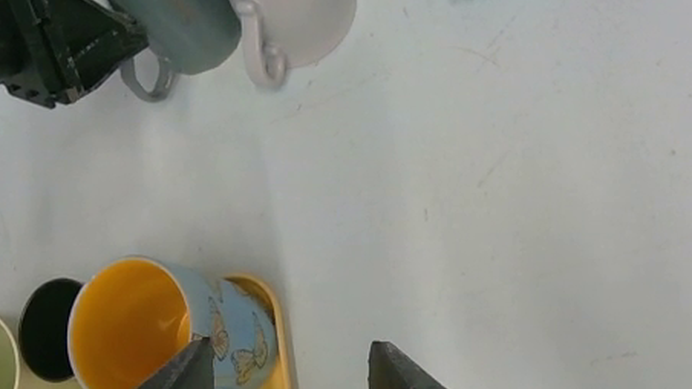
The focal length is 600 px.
- After a vertical cut through the gripper's center, which piece, left or right, should I keep to get rid of the light blue mug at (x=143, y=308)?
- Right.
- If a marble started at the light blue mug and rolled straight toward the right edge of the photo, would it cross the photo's centre line?
- Yes.
